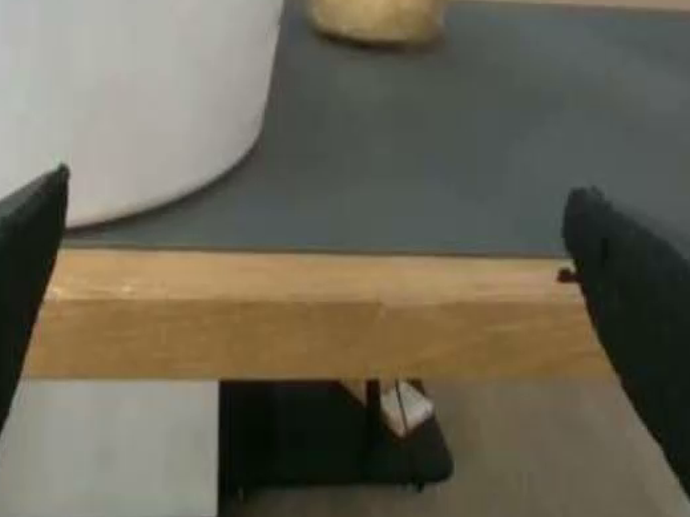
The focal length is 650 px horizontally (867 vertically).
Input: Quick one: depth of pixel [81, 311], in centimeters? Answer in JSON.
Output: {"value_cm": 17.3}
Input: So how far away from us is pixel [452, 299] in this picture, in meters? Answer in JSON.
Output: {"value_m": 0.198}
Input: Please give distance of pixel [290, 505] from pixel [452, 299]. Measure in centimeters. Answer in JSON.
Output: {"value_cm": 110.3}
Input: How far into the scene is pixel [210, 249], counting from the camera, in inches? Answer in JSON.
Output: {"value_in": 7.9}
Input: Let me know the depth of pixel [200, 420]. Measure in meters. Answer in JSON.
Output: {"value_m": 1.077}
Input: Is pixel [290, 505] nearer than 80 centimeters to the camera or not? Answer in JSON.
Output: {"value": false}
